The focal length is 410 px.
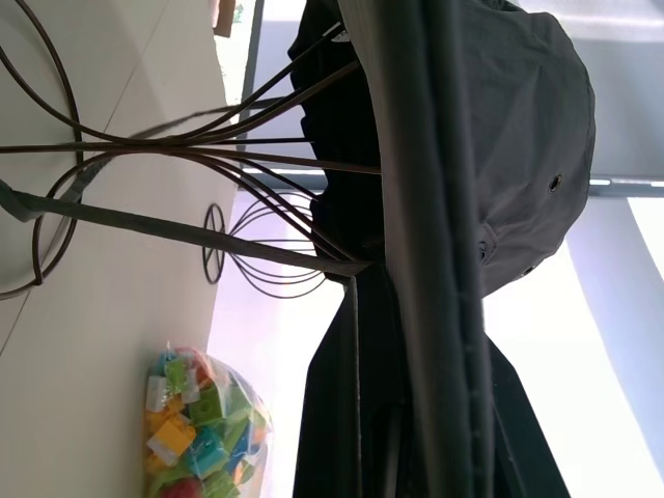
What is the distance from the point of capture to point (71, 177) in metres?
0.291

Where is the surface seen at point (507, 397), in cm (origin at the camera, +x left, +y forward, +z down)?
(-2.9, 6.6, 2.4)

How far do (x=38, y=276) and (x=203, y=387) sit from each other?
20.8 centimetres

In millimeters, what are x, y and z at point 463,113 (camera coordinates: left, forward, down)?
(-20, 61, -20)

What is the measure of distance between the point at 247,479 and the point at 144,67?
1.438ft

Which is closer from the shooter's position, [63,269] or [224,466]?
[63,269]

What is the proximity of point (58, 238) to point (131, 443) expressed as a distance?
0.213 metres

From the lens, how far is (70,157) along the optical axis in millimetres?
293

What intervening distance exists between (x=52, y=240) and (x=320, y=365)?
28.1 centimetres

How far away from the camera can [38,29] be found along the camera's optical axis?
0.250m

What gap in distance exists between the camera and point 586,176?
14.7 centimetres

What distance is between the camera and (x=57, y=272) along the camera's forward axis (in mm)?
281

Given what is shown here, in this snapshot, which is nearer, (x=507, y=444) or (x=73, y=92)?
(x=507, y=444)

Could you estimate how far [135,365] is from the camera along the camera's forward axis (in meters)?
0.391

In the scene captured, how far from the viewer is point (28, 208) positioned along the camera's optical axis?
7.98 inches

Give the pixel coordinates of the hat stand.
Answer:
(206,244)

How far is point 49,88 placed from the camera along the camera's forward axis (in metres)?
0.265

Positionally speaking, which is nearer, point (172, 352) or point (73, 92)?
point (73, 92)
